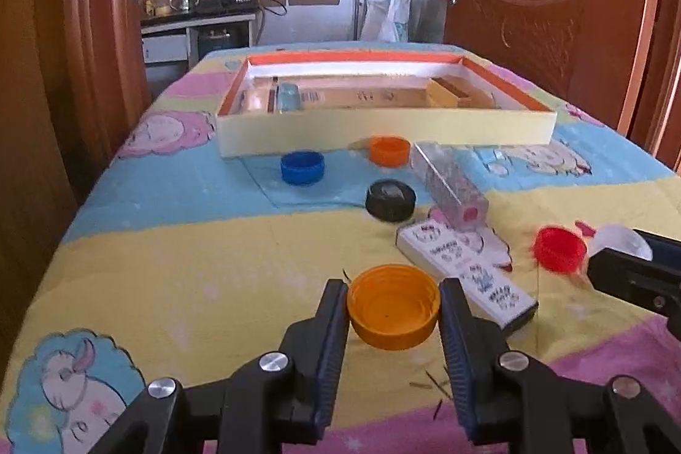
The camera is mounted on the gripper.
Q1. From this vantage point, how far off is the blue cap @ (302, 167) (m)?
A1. 0.26

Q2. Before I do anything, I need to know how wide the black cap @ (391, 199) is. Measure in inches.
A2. 1

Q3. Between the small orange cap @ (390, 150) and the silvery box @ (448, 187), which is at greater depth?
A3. small orange cap

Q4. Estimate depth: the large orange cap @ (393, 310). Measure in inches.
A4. 5

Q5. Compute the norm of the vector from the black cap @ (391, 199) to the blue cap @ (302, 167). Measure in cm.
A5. 8

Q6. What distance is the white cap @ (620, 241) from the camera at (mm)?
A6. 151

